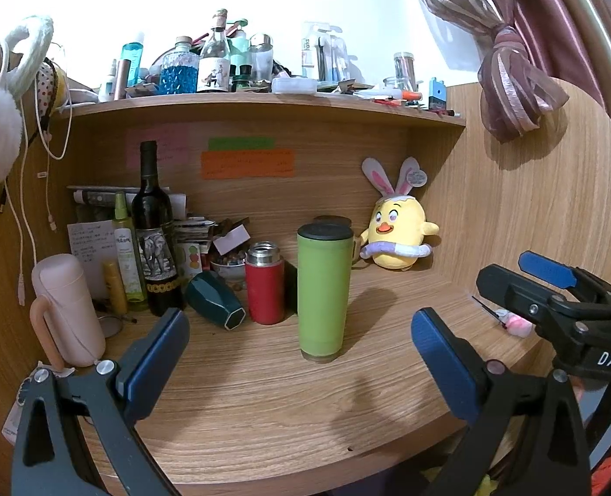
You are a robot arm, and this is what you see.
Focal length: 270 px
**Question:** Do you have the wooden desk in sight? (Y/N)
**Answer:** Y.

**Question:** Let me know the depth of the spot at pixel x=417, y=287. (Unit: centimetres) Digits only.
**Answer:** 54.8

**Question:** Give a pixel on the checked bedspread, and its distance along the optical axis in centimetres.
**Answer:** Not in this picture.

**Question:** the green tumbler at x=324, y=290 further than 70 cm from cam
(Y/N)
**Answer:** N.

